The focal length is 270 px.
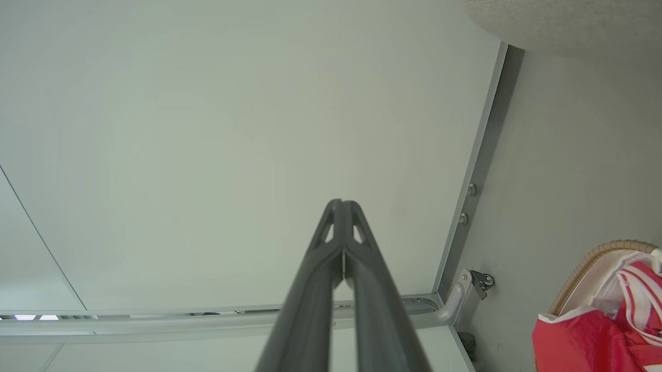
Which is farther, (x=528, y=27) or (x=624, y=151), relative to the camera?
(x=624, y=151)

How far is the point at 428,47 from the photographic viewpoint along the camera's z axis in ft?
1.875

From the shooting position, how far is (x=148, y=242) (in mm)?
747

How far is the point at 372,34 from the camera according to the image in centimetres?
55.5

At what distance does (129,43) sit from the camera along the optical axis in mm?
526

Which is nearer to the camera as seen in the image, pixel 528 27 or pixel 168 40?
pixel 528 27

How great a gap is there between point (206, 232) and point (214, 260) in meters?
0.105

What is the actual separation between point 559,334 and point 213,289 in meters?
0.855

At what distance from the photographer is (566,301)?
1.182ft

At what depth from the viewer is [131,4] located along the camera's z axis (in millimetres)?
497

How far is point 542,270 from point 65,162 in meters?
1.111

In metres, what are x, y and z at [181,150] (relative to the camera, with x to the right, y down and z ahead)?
(-0.350, -0.083, 0.635)

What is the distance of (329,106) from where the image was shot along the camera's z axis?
61.9cm

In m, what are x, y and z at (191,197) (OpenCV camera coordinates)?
(-0.357, 0.031, 0.693)

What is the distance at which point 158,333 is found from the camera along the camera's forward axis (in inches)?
29.87

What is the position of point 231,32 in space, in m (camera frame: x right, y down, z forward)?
(-0.199, -0.308, 0.537)

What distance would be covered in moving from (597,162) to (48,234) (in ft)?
4.147

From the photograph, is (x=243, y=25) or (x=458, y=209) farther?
(x=458, y=209)

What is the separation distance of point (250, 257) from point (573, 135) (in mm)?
824

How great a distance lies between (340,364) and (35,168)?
35.25 inches

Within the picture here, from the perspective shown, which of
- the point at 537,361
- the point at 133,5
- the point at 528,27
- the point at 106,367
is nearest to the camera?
the point at 528,27

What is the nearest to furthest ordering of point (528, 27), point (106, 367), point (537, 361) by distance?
1. point (528, 27)
2. point (537, 361)
3. point (106, 367)

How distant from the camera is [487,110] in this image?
645 mm
